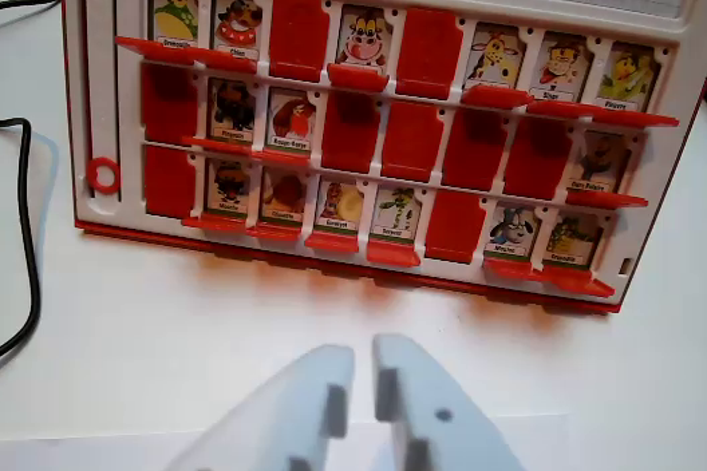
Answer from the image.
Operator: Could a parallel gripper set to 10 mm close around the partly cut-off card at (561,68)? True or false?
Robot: false
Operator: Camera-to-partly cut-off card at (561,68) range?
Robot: The depth of the partly cut-off card at (561,68) is 221 mm.
